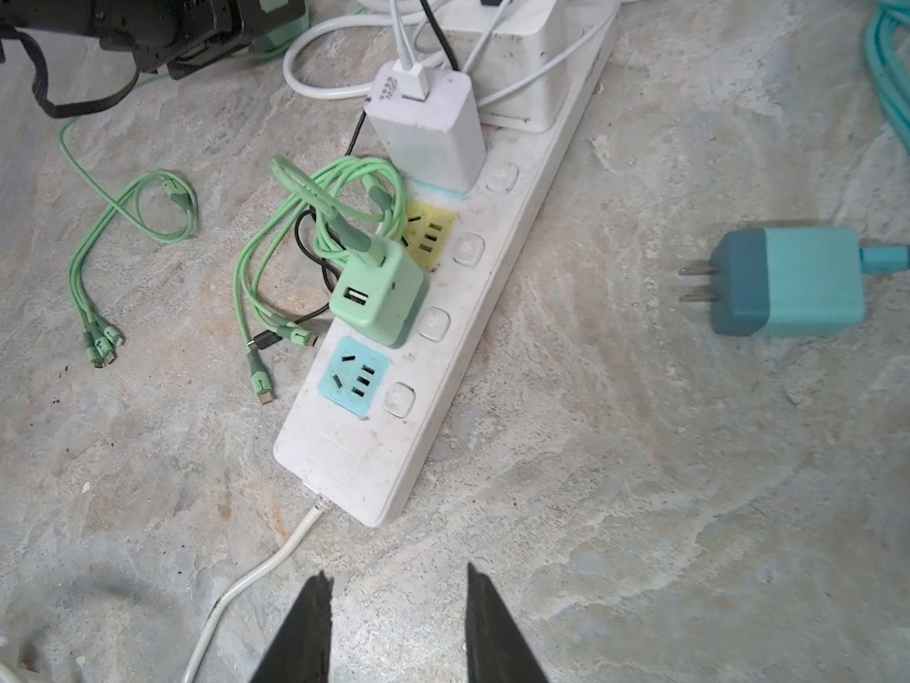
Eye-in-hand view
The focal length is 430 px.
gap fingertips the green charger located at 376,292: 12.7 cm
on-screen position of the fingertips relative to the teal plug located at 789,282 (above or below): below
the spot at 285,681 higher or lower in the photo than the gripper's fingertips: lower
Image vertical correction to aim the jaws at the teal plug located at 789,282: up
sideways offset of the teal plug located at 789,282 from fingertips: 16.7 cm right
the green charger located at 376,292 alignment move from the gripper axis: 0.7 cm left, 2.2 cm up
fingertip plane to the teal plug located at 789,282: 11.1 cm
